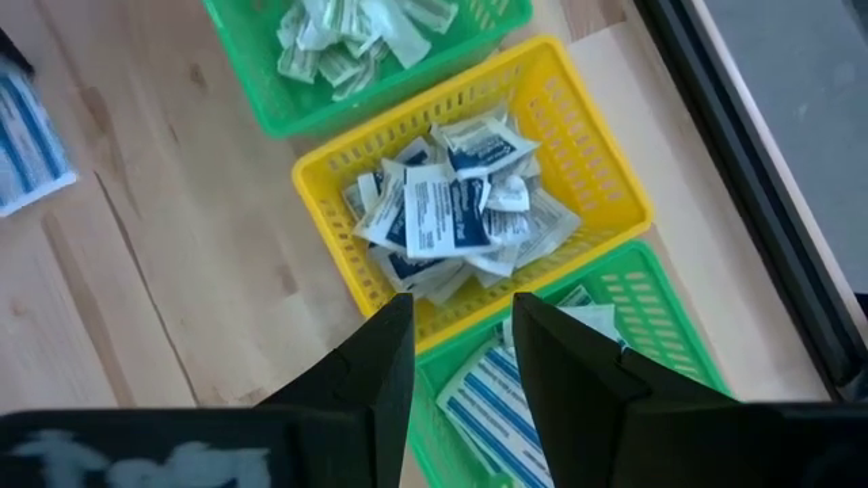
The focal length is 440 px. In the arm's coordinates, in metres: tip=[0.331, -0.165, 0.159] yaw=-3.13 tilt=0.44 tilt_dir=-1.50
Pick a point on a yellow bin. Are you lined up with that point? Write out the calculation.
Yellow bin: pixel (596, 149)
Spot straight below the gripper: (457, 295)
Gap right in the picture ≈ 0.073 m
Gap up in the picture ≈ 0.077 m
Picture right, in the arm's axes = (cos(yaw), sin(yaw)) = (cos(-3.13), sin(-3.13)) = (-1.000, -0.012)
Picture up, in the arm's axes = (-sin(yaw), cos(yaw)) = (0.012, -1.000)
Move = gap right · picture right + gap up · picture up = 0.073 · (-1.000, -0.012) + 0.077 · (0.012, -1.000) = (-0.072, -0.078) m
New position = tip + move = (0.331, -0.165) + (-0.072, -0.078) = (0.259, -0.243) m
Distance to move = √((-0.072)² + (-0.078)²) = 0.106 m
Lined up (within 0.02 m)? 0.106 ≥ 0.02, so no
